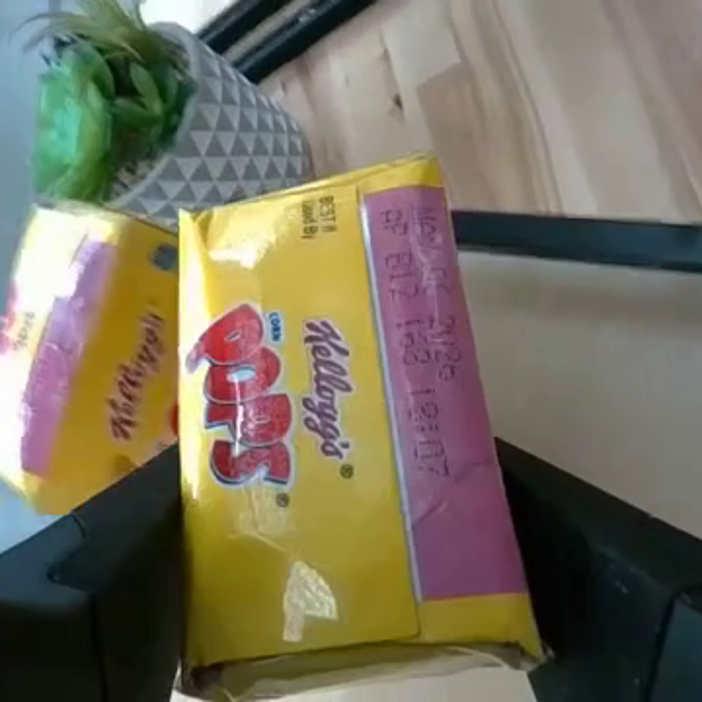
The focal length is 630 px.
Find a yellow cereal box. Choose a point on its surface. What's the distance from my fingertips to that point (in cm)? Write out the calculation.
Where the fingertips would meet: pixel (349, 466), depth ~ 11.0 cm
Yellow cereal box: pixel (67, 422), depth ~ 13.9 cm
Ahead = object depth - fingertip depth = 13.9 - 11.0 = 2.9 cm
Right of the fingertips ~ -5.9 cm
Down from the fingertips ~ -0.5 cm
Total distance = sqrt(ahead**2 + right**2 + down**2) = sqrt(2.9**2 + (-5.9)**2 + (-0.5)**2) = 6.6 cm
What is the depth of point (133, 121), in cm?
36.9
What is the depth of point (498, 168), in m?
0.38
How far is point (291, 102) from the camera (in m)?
0.49
